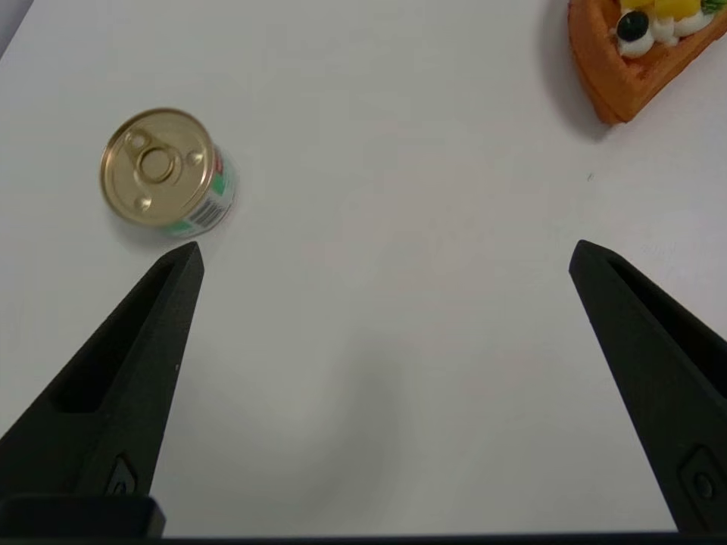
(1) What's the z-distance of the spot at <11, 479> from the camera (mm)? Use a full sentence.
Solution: Judging by eye, the spot at <11, 479> is 61 mm from the camera.
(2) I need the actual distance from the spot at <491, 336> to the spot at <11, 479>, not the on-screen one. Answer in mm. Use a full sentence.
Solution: The spot at <491, 336> and the spot at <11, 479> are 218 mm apart.
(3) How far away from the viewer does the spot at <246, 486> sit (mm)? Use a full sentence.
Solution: The z-distance from the camera to the spot at <246, 486> is 252 mm.
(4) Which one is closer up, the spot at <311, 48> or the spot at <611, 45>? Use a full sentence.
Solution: In the depth comparison of the spot at <311, 48> and the spot at <611, 45>, the closer one is the spot at <611, 45>.
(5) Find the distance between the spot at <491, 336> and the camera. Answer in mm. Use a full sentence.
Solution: The estimated depth of the spot at <491, 336> from the camera is 249 mm.
